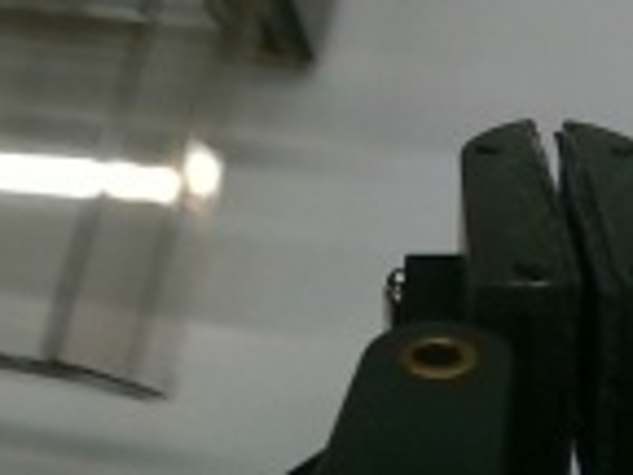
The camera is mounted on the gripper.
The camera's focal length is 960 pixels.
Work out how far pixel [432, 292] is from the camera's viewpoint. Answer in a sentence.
The camera's distance to pixel [432, 292] comes out to 0.090 m.
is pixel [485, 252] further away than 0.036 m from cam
yes
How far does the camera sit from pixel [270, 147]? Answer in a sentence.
Measured from the camera, pixel [270, 147] is 0.203 m away.
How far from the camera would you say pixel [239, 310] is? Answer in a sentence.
The estimated depth of pixel [239, 310] from the camera is 0.191 m.
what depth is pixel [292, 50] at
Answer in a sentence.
The range from the camera to pixel [292, 50] is 0.204 m.
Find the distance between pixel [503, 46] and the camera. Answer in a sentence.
From where the picture was taken, pixel [503, 46] is about 0.201 m away.
